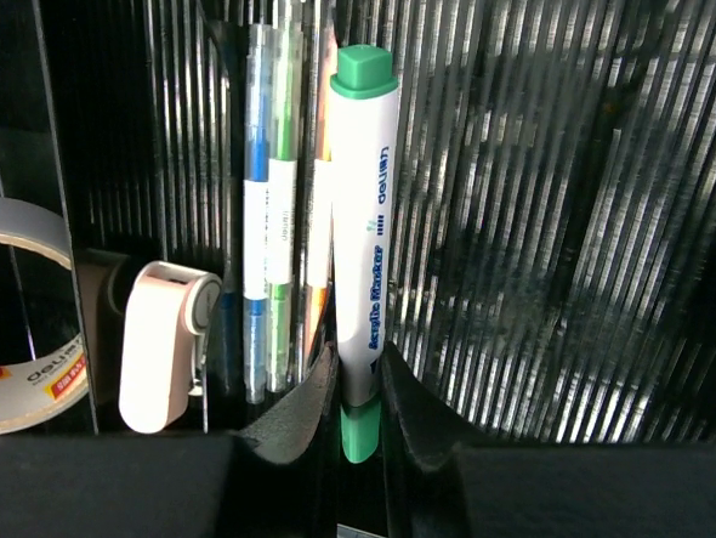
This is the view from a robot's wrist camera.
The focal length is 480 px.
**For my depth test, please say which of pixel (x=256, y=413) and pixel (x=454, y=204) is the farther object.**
pixel (x=454, y=204)

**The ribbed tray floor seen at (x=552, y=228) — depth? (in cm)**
16.0

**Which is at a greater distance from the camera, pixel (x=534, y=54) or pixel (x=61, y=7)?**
pixel (x=61, y=7)

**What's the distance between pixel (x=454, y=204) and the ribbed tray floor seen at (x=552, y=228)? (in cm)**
3.4

